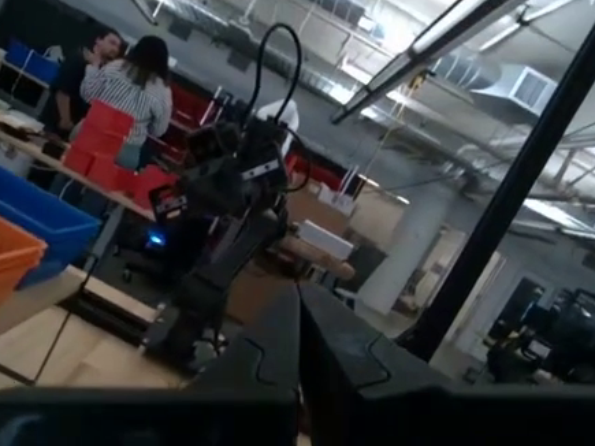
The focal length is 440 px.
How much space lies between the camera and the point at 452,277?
0.77 m

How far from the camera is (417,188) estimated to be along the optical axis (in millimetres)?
5044

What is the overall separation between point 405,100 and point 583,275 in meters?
2.62

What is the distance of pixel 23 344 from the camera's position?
0.57 m

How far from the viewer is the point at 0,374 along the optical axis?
1.629ft

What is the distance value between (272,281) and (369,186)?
272.4 centimetres

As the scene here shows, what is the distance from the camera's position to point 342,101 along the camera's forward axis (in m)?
4.89

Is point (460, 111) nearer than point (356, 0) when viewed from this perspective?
No

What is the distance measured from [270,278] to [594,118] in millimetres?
3135

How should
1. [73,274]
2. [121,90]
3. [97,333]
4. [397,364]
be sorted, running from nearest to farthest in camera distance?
[397,364] < [73,274] < [97,333] < [121,90]

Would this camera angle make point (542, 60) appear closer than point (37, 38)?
Yes

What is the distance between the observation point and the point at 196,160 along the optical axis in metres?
0.58

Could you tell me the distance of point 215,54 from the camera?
15.747 feet

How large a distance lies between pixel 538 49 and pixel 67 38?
4544mm

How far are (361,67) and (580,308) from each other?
11.113 ft

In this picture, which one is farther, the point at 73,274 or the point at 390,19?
the point at 390,19

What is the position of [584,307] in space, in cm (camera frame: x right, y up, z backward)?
(294.4, -87.0, -479.4)

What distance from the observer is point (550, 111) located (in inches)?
29.86

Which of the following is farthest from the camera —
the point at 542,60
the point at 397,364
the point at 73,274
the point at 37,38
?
the point at 37,38

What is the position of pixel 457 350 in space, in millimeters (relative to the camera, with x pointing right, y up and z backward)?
(1695, -1369, -4866)

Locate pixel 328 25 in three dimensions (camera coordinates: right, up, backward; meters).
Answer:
(0.323, 2.108, -4.775)

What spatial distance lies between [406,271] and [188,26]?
359.7cm

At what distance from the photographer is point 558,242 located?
495.5 centimetres
